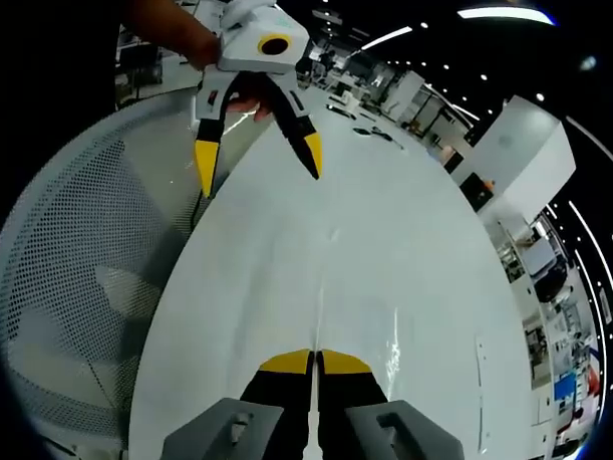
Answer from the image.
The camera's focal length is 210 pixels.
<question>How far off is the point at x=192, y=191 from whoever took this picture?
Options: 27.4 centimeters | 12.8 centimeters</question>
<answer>27.4 centimeters</answer>
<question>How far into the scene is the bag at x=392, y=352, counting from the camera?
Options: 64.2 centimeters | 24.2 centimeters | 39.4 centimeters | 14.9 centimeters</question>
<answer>24.2 centimeters</answer>
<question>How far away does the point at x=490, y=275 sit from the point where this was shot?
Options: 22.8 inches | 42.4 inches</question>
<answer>22.8 inches</answer>
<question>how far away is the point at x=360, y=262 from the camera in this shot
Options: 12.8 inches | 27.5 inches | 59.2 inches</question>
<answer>12.8 inches</answer>
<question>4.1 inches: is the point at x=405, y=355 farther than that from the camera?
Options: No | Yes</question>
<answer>Yes</answer>
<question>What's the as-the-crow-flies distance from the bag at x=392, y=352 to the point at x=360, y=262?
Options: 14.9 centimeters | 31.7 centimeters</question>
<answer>14.9 centimeters</answer>
